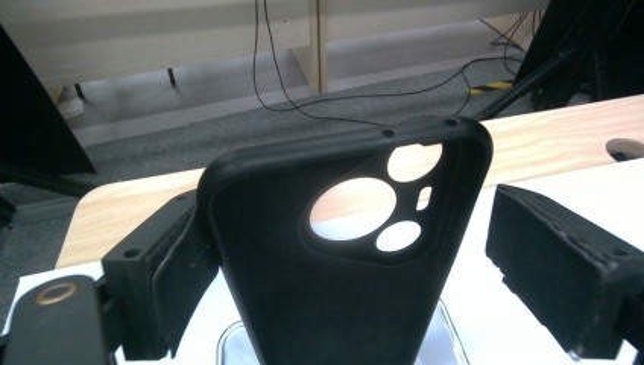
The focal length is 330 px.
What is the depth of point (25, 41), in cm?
104.0
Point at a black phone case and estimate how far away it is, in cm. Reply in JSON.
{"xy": [336, 300], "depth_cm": 10.3}
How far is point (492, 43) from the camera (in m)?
1.887
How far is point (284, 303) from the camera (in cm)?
9.7
